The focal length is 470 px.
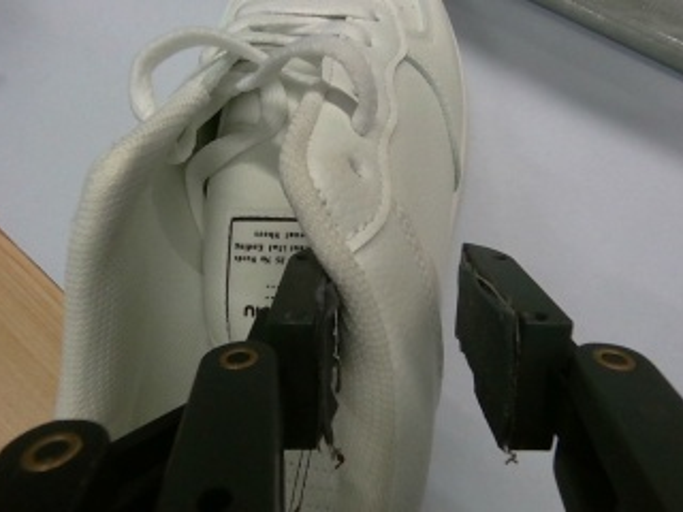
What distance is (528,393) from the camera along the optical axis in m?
0.074

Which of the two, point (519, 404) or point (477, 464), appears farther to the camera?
point (477, 464)

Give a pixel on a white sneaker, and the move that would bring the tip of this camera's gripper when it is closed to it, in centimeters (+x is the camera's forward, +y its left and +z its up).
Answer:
[334,182], offset (-1.9, 1.4, 2.1)

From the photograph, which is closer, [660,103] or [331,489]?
[331,489]

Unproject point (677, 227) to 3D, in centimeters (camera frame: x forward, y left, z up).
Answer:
(18.1, -13.6, 1.2)

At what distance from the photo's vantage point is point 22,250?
221 mm

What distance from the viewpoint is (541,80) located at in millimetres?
212

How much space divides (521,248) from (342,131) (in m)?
0.115

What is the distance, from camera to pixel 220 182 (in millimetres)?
131

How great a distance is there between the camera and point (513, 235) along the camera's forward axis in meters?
0.189

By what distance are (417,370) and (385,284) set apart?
0.019 meters

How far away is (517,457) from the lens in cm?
16.1

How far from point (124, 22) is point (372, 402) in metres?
0.262

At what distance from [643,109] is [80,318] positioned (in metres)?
0.228

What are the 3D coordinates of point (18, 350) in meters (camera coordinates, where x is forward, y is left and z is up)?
(0.219, 0.150, -0.044)

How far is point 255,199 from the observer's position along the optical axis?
4.97 inches

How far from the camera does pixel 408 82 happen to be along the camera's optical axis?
0.417ft

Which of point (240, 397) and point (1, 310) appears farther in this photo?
point (1, 310)
